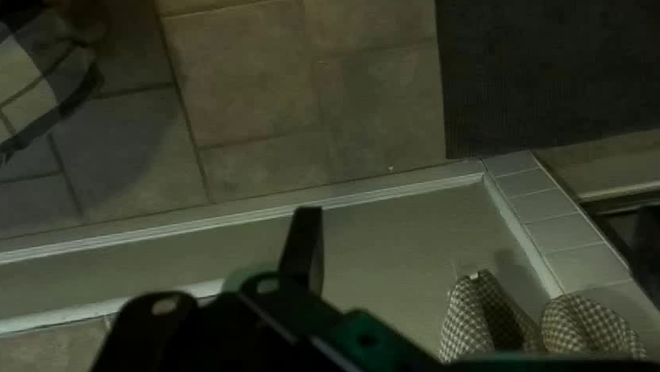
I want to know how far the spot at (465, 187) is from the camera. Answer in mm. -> Roughly 1281 millimeters.
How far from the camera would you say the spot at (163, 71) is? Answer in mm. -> Roughly 1252 millimeters.
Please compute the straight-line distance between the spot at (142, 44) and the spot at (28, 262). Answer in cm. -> ~53.3 centimeters
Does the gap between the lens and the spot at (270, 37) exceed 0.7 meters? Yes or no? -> Yes.
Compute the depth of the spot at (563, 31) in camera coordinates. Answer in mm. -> It's roughly 1202 millimeters from the lens.
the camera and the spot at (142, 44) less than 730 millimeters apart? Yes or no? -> No.
